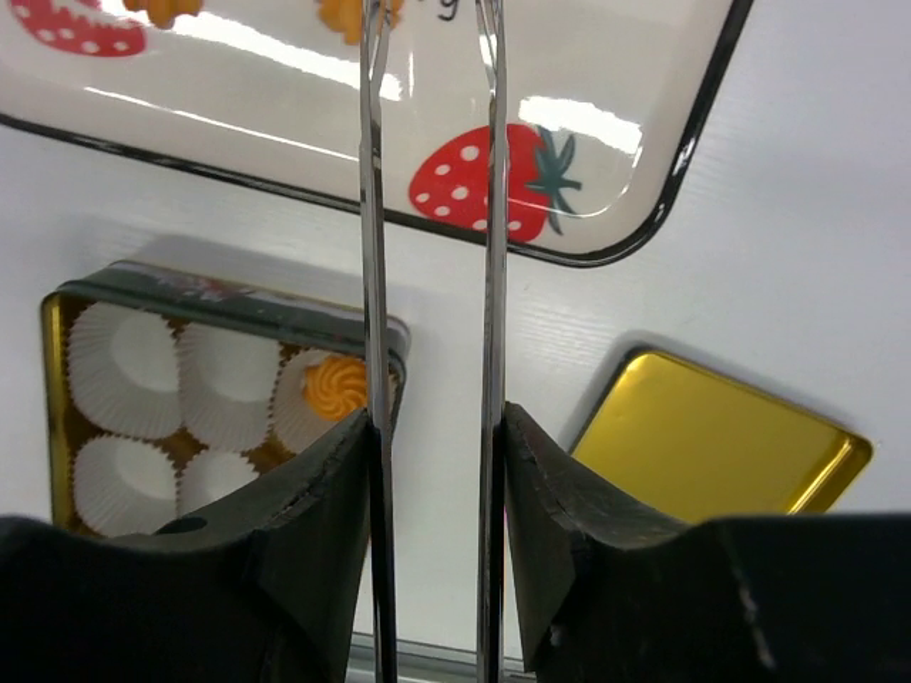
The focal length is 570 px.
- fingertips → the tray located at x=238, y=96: 0.205 m
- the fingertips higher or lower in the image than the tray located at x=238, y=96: lower
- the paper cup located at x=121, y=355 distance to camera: 0.312 m
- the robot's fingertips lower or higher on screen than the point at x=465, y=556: higher
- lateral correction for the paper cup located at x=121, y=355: left
